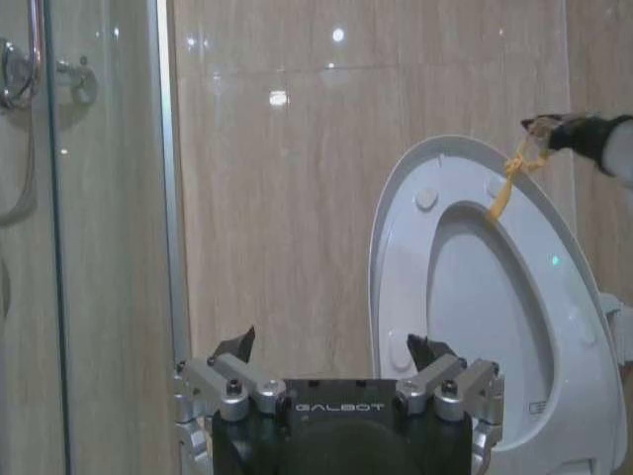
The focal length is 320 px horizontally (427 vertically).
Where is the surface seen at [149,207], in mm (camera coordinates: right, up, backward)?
(-356, 54, -685)

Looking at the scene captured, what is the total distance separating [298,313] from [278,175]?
265mm

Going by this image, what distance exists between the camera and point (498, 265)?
1.939 feet

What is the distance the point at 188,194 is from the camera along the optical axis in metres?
0.807

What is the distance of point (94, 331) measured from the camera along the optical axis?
0.455 meters

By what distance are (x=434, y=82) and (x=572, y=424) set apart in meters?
0.660

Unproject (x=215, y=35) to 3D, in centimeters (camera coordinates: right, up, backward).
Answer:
(-26.2, 39.9, -82.9)

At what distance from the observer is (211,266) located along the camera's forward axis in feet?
2.598

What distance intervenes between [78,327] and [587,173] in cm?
113.5

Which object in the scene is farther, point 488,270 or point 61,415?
point 488,270

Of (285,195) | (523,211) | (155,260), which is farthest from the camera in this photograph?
(285,195)

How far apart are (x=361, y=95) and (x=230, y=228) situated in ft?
1.405

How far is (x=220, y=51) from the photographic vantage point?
829 millimetres

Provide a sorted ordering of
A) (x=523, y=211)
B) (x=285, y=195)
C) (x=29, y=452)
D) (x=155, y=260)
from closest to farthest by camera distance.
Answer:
(x=29, y=452), (x=523, y=211), (x=155, y=260), (x=285, y=195)

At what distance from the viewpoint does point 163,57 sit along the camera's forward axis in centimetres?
77.4

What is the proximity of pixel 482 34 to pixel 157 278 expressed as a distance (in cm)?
95.6

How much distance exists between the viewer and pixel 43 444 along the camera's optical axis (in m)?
0.354

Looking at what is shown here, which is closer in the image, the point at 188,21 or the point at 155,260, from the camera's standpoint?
the point at 155,260

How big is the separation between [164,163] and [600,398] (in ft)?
2.893

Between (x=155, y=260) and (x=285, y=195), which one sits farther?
(x=285, y=195)

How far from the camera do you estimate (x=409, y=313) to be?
1.697ft

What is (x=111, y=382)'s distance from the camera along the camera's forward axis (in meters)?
0.500

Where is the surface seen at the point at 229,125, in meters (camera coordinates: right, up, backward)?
(-0.223, 0.223, -0.824)
